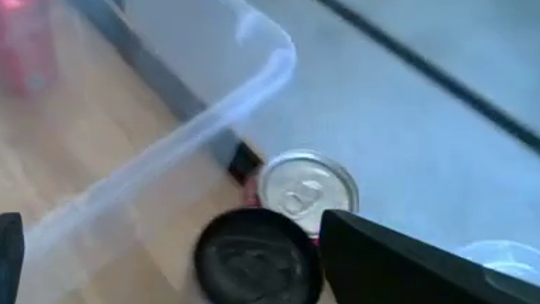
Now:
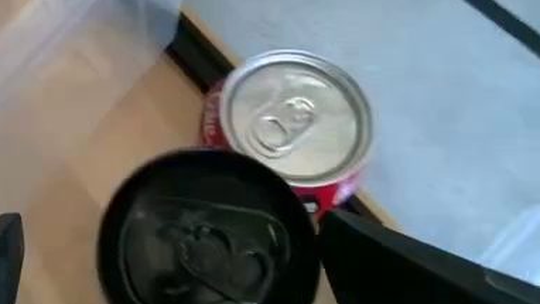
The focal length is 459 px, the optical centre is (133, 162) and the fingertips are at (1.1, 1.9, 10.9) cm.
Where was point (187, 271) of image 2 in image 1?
[240, 280]
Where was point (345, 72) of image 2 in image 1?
[341, 166]
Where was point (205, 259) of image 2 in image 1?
[251, 274]
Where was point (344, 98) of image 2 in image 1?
[340, 182]
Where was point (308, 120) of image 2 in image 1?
[317, 196]
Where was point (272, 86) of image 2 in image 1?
[292, 173]
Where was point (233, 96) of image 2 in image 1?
[267, 178]
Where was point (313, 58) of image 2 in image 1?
[319, 156]
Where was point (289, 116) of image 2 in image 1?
[304, 193]
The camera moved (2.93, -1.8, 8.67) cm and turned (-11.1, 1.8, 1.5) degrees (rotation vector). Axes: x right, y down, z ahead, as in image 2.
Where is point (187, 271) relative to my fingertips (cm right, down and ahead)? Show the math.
Match in image 1: (240, 280)
Lens distortion: small
Without the rotation = (240, 280) rotated by (11.1, -1.8, -1.5) degrees = (224, 186)
Disparity in y = 186 − 271 = -85 px
Pixels from centre = 186 − 162 = 24 px
Depth = (focal length × move down − pixels from centre × move ahead) ÷ disparity = (459 × (-1.8) − 24 × 8.67) ÷ (-85) = (-826.2 − 208.08) ÷ (-85) = -1034.28 ÷ (-85) = 12.2 cm
Right of the camera = (x − centre x) × depth ÷ focal length = (187 − 133) × 12.2 ÷ 459 = 1.4 cm
Down from the camera = (y − centre y) × depth ÷ focal length = (271 − 162) × 12.2 ÷ 459 = 2.9 cm
From the fingertips = (right, down, depth) − fingertips = (1.4, 2.9, 12.2) − (1.1, 1.9, 10.9) = (0.3, 1.0, 1.3) cm
Between the fingers? maybe
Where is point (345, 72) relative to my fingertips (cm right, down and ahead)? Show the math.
Match in image 1: (341, 166)
Lens distortion: small
Without the rotation = (341, 166) rotated by (11.1, -1.8, -1.5) degrees = (326, 71)
Disparity in x = 326 − 345 = -19 px
Pixels from centre = 326 − 133 = 193 px
Depth = (focal length × move right − pixels from centre × move ahead) ÷ disparity = (459 × 2.93 − 193 × 8.67) ÷ (-19) = (1344.87 − 1673.31) ÷ (-19) = -328.44 ÷ (-19) = 17.3 cm
Right of the camera = (x − centre x) × depth ÷ focal length = (345 − 133) × 17.3 ÷ 459 = 8.0 cm
Down from the camera = (y − centre y) × depth ÷ focal length = (72 − 162) × 17.3 ÷ 459 = -3.4 cm
From the fingertips = (right, down, depth) − fingertips = (8.0, -3.4, 17.3) − (1.1, 1.9, 10.9) = (6.9, -5.3, 6.4) cm
Between the fingers? no
